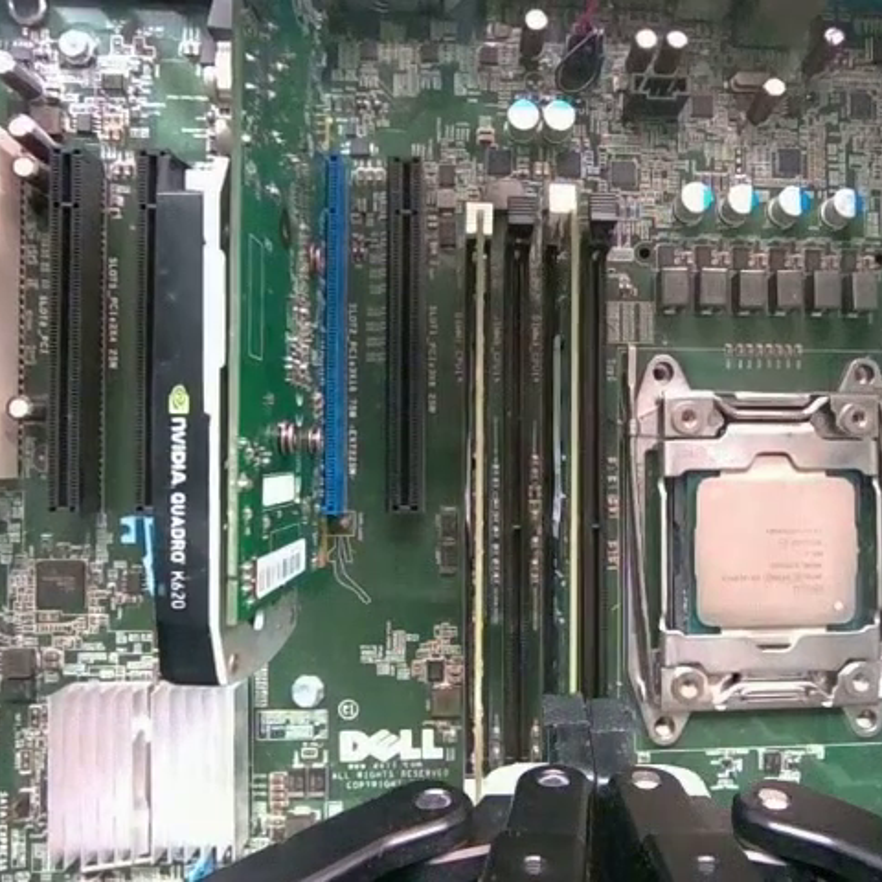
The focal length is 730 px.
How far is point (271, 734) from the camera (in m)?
0.19
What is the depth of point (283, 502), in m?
0.14
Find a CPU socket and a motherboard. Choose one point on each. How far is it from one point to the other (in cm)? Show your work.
CPU socket: pixel (768, 592), depth ≈ 18.9 cm
Motherboard: pixel (441, 368), depth ≈ 19.0 cm
Offset across the image ≈ 10.3 cm
Depth offset = 19.0 − 18.9 = 0.1 cm
Distance = √(offset across the image² + depth offset²) = √(10.3² + 0.1²) = 10.3 cm
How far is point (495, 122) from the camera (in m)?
0.19
